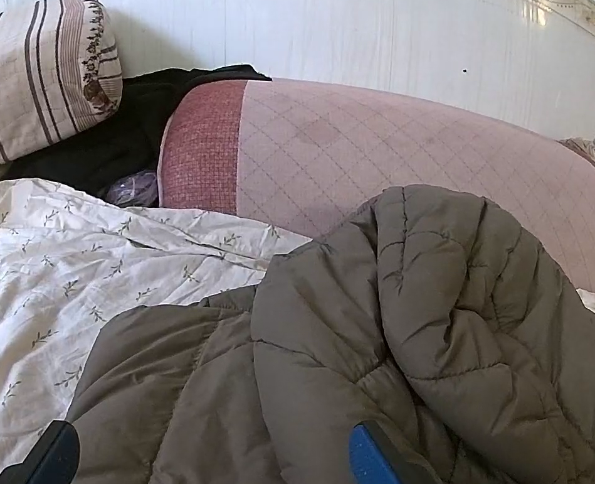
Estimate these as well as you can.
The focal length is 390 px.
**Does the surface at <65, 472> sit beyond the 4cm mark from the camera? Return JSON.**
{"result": true}

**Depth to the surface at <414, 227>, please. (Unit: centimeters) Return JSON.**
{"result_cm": 21.1}

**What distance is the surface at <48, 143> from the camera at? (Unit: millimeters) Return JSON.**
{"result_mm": 431}

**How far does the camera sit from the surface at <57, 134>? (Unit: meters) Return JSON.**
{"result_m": 0.427}

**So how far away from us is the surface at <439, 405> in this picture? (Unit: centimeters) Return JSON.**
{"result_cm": 14.6}

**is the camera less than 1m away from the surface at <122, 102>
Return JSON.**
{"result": true}

